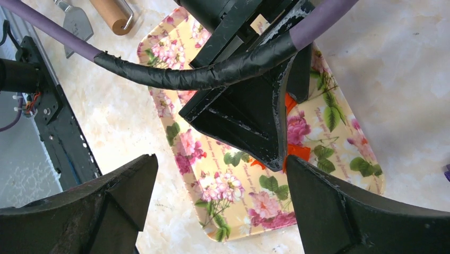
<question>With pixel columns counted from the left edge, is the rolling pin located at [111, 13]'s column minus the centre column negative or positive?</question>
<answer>negative</answer>
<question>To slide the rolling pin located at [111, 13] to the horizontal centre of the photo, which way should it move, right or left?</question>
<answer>right</answer>
